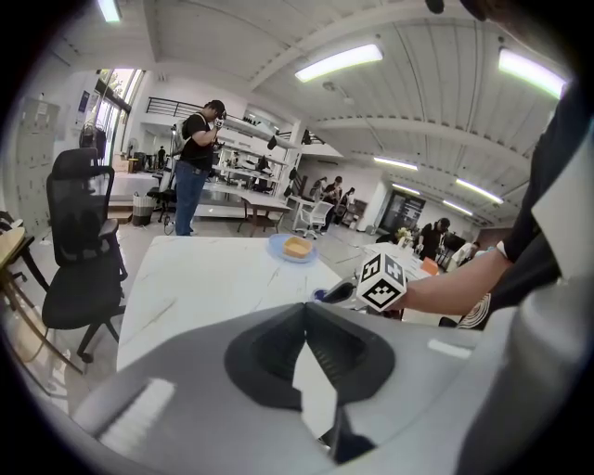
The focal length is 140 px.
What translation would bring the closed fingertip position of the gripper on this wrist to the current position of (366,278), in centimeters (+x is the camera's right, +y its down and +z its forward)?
(11.6, 2.6, 12.6)

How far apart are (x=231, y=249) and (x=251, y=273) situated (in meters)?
0.163

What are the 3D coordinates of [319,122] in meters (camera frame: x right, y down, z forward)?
(0.558, -2.955, 3.052)

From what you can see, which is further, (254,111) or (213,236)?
(254,111)

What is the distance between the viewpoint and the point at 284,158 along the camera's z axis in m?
3.186

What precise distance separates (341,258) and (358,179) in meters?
3.711

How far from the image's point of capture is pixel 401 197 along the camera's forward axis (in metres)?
4.712

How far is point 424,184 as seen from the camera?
12.735 feet

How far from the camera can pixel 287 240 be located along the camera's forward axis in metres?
0.670

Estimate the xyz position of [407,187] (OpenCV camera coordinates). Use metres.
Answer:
(4.135, -1.815, 4.345)

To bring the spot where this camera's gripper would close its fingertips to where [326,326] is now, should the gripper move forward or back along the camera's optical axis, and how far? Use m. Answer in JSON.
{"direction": "back", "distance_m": 0.028}

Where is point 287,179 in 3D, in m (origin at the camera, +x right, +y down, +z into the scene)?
(-0.263, -1.339, 3.179)

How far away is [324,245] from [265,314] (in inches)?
117.77

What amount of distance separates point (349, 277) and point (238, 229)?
7.603 ft

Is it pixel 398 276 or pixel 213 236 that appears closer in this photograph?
pixel 398 276

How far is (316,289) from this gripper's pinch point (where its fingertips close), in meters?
0.317

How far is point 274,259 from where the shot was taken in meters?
0.568

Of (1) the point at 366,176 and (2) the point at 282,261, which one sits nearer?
(2) the point at 282,261

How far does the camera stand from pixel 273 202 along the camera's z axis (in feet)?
7.420

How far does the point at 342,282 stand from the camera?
1.117 ft

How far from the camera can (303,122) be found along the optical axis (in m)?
2.905

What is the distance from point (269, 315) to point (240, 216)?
9.473 feet

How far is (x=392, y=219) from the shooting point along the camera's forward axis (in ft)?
16.341

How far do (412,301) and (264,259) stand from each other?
490 mm

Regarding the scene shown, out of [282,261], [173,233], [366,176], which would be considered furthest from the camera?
[366,176]

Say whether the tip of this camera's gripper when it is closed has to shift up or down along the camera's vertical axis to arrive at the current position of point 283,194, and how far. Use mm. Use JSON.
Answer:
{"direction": "up", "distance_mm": 988}

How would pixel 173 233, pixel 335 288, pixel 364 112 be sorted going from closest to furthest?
pixel 335 288 < pixel 173 233 < pixel 364 112
